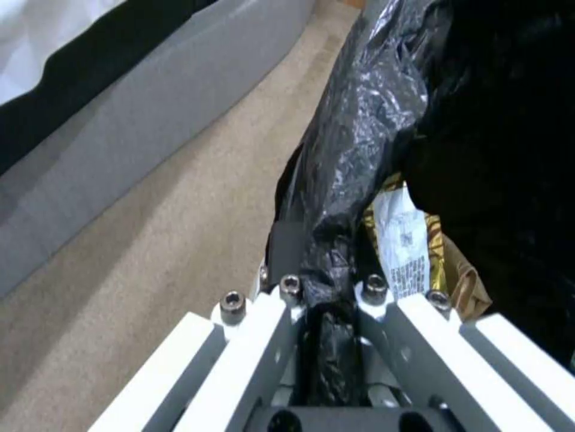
**How far back from the lens is the gold-dark snack wrapper located at [413, 239]?**
It's about 0.161 metres away.

**What's the z-distance of the spot at [108, 151] from the camera?**
0.499 metres, roughly.

**How far does the spot at [62, 188] lie from the point of view of this shot?**
That's 0.455 metres.

**Which one is farther, camera-wise: the spot at [330, 41] or the spot at [111, 354]?**
The spot at [330, 41], by depth.

